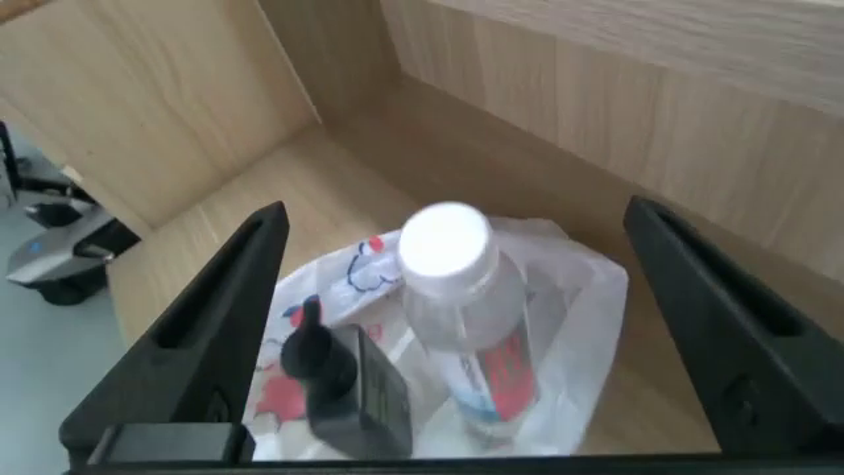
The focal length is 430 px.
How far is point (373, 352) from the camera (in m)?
0.28
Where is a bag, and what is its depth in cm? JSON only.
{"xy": [575, 281], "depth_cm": 28.5}
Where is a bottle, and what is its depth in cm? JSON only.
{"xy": [335, 362], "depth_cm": 22.7}
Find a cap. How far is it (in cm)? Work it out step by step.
Position in the image: (446, 244)
Endpoints: (401, 266), (491, 236)
Apparent size = √((491 - 401)² + (266 - 236)²) = 95 px
Real size ≈ 3.5 cm
Distance from the camera = focal length × real size / apparent size = 430 × 3.5 / 95 = 15.8 cm
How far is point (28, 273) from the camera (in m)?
1.41
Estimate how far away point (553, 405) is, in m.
0.25
